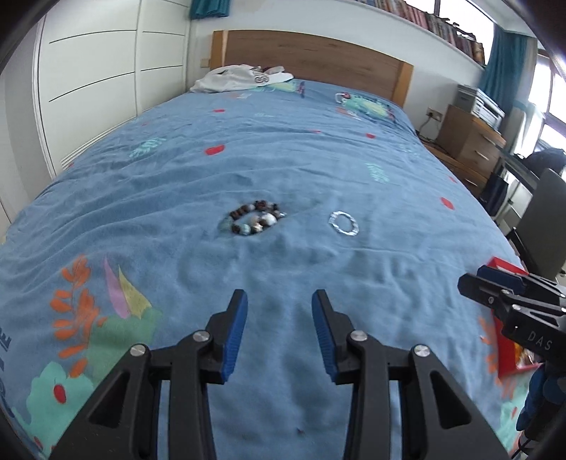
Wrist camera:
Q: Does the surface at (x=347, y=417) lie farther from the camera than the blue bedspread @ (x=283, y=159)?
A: No
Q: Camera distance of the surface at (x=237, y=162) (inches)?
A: 14.0 inches
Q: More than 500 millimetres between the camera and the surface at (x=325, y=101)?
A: Yes
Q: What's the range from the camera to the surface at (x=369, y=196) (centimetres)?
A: 34.5 centimetres
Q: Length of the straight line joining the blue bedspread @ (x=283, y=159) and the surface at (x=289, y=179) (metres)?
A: 0.074 metres
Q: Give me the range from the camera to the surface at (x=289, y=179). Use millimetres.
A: 338 millimetres
